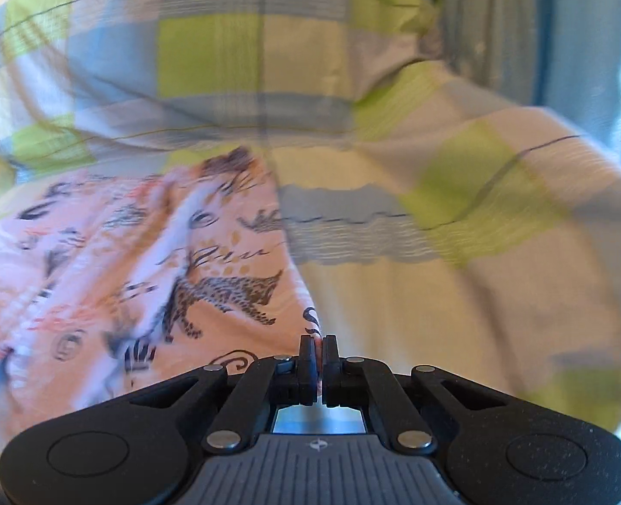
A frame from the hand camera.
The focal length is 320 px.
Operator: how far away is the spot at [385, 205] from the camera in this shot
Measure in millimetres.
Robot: The camera is 358 millimetres from the spot at [385, 205].
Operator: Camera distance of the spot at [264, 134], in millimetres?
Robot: It's roughly 536 millimetres from the lens.
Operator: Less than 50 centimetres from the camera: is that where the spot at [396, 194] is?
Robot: yep
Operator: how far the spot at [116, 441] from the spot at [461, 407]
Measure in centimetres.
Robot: Straight line: 7.6 centimetres.
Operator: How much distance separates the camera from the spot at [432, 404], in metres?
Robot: About 0.070 metres from the camera.
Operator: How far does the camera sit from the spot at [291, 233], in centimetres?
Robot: About 31.6 centimetres from the camera.
